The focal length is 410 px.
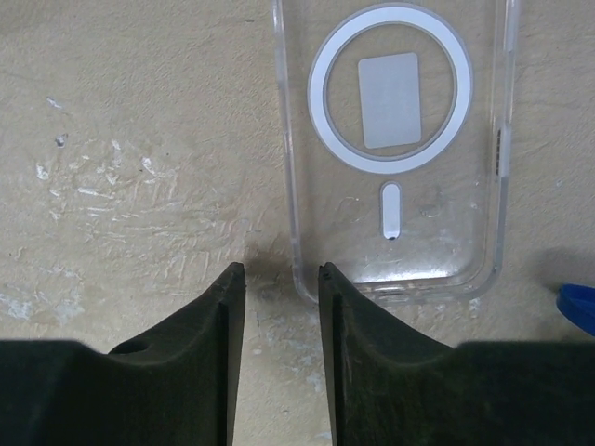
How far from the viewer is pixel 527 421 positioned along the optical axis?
0.031 metres

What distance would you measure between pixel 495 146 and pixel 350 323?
0.316ft

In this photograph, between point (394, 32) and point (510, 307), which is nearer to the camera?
point (394, 32)

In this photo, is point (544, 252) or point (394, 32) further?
point (544, 252)

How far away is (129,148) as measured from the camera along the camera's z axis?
0.470ft

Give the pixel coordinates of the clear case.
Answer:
[405,214]

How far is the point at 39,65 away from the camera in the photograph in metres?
0.136

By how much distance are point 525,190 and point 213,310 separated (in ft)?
0.402

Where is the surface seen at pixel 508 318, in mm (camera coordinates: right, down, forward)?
(85, 39, 164)

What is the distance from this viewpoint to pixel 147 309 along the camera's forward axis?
0.159 meters

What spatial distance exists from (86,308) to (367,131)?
0.421 ft

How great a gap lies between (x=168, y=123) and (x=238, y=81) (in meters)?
0.029

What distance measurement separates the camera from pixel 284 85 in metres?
0.140

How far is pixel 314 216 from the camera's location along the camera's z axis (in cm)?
15.1

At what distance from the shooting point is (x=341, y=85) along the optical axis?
0.140m

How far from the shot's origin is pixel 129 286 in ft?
0.512

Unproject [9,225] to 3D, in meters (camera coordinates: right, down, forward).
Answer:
(-0.109, 0.001, 0.149)
